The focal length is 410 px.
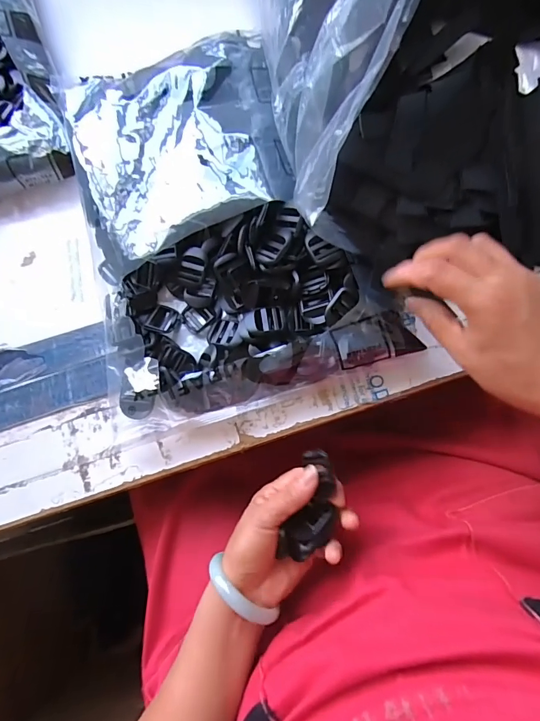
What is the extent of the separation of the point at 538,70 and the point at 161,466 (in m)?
0.557

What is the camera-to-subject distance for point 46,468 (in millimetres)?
394

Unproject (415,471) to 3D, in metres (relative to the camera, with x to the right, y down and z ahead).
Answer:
(0.152, 0.116, 0.427)

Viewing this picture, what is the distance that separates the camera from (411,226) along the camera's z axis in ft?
1.183

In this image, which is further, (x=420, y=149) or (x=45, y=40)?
(x=45, y=40)

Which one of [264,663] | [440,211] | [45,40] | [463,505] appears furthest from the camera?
[45,40]

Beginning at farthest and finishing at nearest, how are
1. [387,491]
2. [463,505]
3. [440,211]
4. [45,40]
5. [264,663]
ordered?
1. [45,40]
2. [387,491]
3. [463,505]
4. [440,211]
5. [264,663]

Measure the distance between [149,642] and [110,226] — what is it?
398mm

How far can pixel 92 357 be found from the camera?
41.2 cm

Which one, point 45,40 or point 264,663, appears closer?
point 264,663

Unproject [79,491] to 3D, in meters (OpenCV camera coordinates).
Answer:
(-0.180, 0.124, 0.387)

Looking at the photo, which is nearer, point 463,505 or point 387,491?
point 463,505

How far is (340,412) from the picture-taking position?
0.377 m

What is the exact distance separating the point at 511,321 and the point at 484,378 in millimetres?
45

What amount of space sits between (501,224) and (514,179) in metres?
0.042

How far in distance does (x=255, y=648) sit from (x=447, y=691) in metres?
0.149

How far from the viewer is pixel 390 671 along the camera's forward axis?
0.868ft

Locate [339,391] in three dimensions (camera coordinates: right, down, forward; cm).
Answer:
(6.5, 2.9, 38.1)

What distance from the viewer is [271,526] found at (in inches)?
12.86

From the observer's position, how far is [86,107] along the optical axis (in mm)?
403

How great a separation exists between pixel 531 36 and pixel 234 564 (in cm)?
60.4

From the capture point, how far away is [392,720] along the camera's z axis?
24.4 cm

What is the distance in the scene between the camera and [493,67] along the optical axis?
1.219 feet
